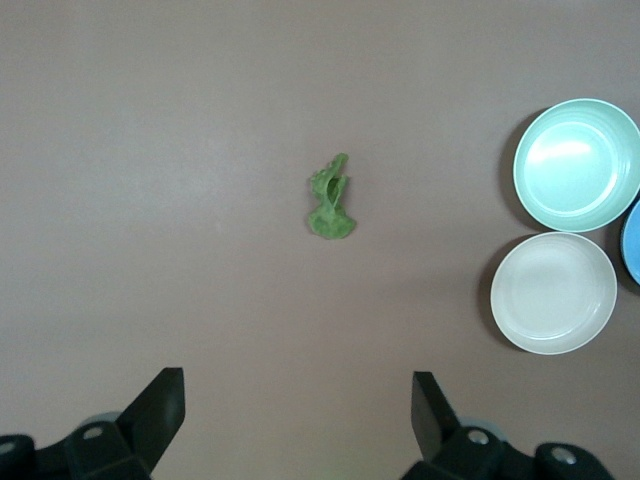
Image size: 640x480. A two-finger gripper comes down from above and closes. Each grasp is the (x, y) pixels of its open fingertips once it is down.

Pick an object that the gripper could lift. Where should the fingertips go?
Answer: [[308, 199], [348, 194]]

